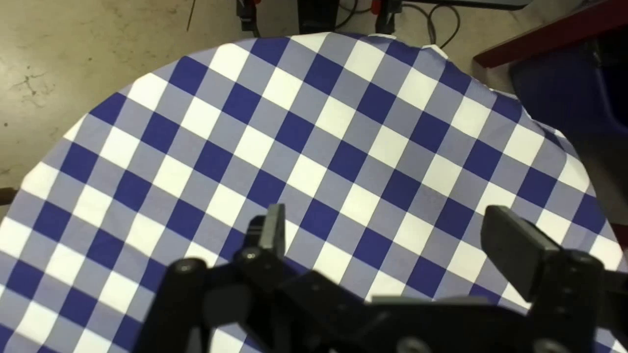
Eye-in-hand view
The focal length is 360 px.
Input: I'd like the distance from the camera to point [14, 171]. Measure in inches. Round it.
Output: It's about 48 in away.
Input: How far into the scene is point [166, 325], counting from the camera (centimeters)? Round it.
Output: 9 cm, roughly.
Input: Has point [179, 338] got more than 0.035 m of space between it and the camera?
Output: yes
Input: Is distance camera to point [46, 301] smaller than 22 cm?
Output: no
